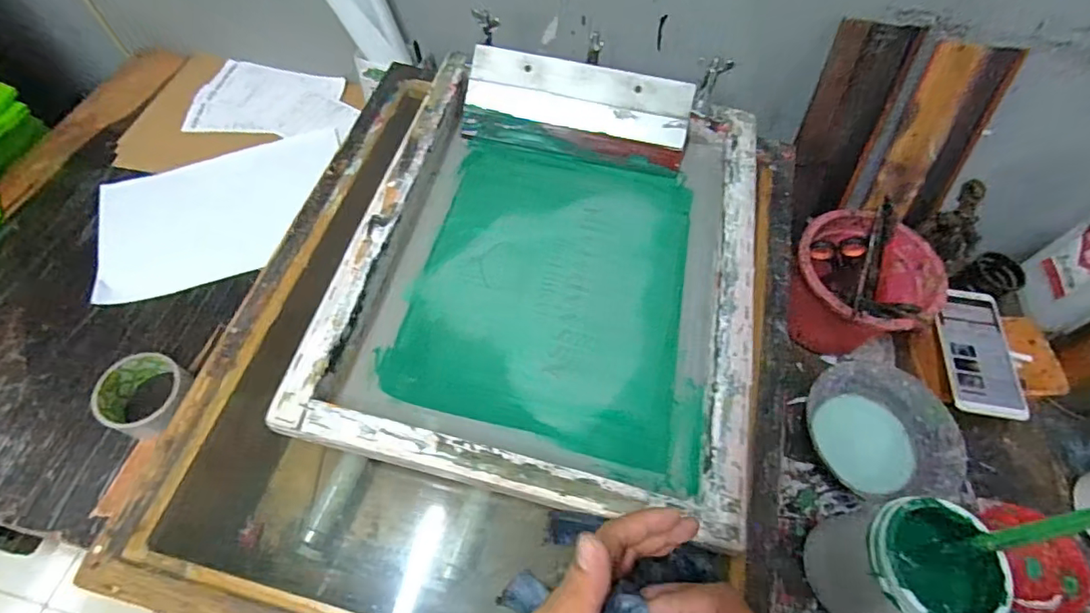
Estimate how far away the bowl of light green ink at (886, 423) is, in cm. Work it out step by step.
Opposite edges: (808, 431), (961, 431)
Physical span ≈ 16.9 cm
Span in the image = 961 - 808 = 153 px
Focal length ≈ 520 px
Depth = focal length × physical span / span in the image = 520 × 16.9 / 153 = 57.4 cm
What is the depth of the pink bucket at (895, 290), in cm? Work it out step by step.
Opposite edges: (790, 282), (947, 281)
Physical span ≈ 18.3 cm
Span in the image = √((947 - 790)² + (282 - 281)²) = 157 px
Depth = focal length × physical span / span in the image = 520 × 18.3 / 157 = 60.6 cm
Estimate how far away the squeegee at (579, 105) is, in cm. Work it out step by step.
Opposite edges: (467, 84), (687, 129)
Physical span ≈ 24.9 cm
Span in the image = √((687 - 467)² + (129 - 84)²) = 225 px
Depth = focal length × physical span / span in the image = 520 × 24.9 / 225 = 57.5 cm
